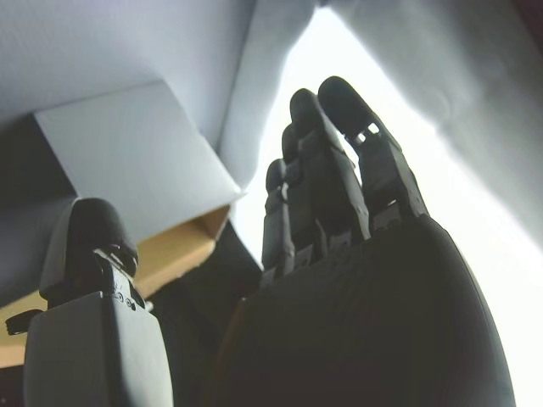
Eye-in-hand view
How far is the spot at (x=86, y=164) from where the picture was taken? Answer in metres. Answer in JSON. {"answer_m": 0.275}
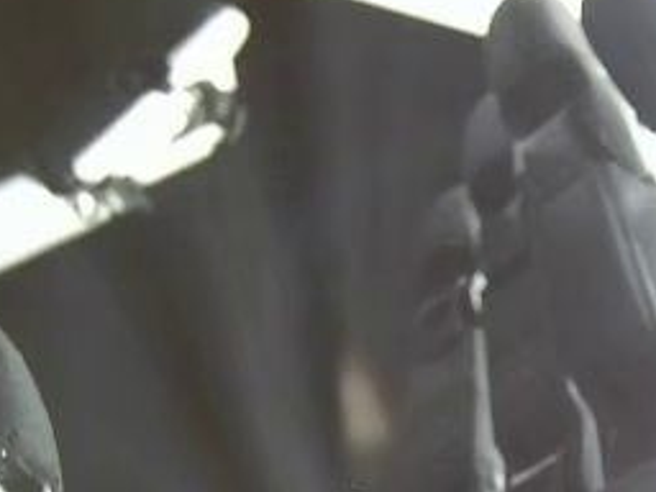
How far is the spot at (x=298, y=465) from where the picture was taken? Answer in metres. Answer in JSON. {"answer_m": 0.886}
